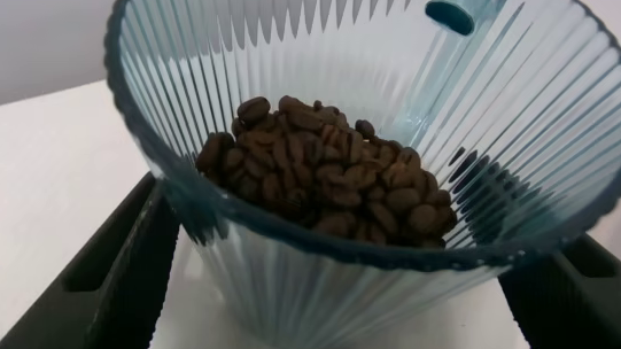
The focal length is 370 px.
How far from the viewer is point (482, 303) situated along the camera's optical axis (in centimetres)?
14.8

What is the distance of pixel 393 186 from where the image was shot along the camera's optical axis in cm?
10.2

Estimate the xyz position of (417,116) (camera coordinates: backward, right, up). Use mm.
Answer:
(-130, 37, 20)

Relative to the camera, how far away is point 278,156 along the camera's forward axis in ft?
0.34

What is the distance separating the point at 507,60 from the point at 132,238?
106 mm

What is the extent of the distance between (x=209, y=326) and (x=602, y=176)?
0.402 ft

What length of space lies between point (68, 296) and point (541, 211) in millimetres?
100

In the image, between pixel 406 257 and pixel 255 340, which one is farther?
pixel 255 340

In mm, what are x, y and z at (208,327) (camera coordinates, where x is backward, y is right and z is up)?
(-131, -37, -56)

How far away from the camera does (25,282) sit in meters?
0.13

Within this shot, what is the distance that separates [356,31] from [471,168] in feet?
0.19

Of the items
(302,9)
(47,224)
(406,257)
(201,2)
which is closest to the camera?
(406,257)

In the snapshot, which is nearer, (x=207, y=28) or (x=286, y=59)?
(x=207, y=28)

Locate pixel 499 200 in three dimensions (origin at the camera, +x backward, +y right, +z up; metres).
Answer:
(-0.099, 0.050, -0.007)

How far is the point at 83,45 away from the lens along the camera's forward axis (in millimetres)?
214

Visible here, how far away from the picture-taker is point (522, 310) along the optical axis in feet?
0.29

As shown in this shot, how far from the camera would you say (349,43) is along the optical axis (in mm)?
128

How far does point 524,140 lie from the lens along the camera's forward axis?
0.10 m

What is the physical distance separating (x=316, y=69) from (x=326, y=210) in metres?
0.06

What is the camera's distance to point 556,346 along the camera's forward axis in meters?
0.08

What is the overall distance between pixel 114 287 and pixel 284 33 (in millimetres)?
91

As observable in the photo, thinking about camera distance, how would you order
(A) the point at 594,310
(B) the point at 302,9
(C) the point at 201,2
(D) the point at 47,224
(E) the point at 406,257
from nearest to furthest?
(E) the point at 406,257, (A) the point at 594,310, (C) the point at 201,2, (B) the point at 302,9, (D) the point at 47,224
